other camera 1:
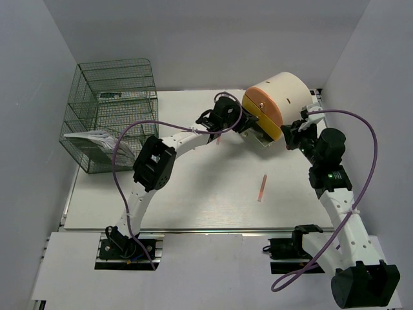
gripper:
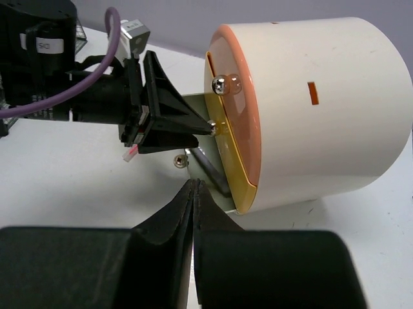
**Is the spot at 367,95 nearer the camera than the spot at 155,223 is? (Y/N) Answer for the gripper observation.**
N

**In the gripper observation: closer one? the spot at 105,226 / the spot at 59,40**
The spot at 59,40 is in front.

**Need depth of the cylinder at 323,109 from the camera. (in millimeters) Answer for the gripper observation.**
Maybe 233mm.

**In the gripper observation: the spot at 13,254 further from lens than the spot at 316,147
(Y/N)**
N

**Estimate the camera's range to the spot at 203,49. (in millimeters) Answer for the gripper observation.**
The depth is 629mm.

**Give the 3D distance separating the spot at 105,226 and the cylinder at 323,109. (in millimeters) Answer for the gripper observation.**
The distance is about 355mm.

